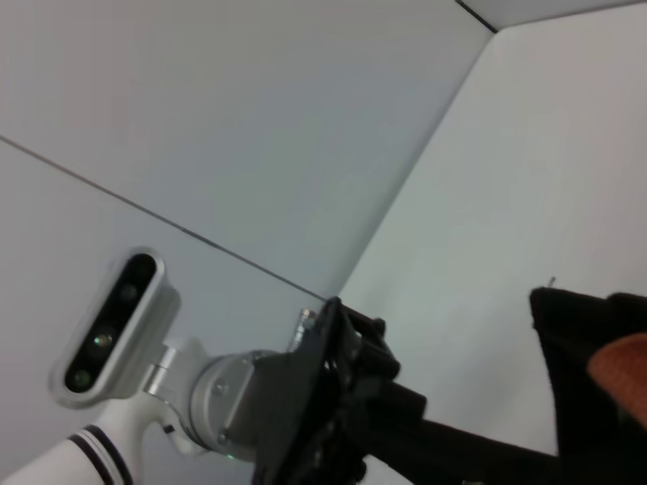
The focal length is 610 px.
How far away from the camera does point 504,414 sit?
18.22 inches

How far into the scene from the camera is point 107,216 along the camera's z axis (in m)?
0.709

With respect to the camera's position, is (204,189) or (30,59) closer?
(30,59)

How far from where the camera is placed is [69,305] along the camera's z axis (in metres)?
0.718

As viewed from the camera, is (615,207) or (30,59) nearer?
(615,207)

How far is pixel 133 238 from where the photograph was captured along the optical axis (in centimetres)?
72.4

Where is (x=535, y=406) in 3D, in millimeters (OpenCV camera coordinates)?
(146, 116, 441)

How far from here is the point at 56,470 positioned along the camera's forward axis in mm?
407

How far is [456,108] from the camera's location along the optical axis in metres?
0.772

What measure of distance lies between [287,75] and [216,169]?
0.142 meters

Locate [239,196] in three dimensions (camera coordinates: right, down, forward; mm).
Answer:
(-113, -59, 755)

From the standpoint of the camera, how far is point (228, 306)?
0.784 metres

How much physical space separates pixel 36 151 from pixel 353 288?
39.1 centimetres

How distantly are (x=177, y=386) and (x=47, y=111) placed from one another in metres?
0.424

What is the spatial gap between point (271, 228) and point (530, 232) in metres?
0.349

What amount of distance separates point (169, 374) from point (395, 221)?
43.2 centimetres

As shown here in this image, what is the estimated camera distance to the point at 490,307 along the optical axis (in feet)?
1.739

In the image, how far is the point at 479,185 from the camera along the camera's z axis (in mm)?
639

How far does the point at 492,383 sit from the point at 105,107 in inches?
19.58

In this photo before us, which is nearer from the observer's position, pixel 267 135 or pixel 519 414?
pixel 519 414

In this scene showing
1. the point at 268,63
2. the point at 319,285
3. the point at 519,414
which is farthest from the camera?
the point at 319,285

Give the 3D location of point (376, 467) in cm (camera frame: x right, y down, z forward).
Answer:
(4.2, 20.6, 56.7)

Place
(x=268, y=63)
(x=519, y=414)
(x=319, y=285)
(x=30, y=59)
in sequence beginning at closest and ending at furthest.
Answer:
(x=519, y=414) < (x=30, y=59) < (x=268, y=63) < (x=319, y=285)
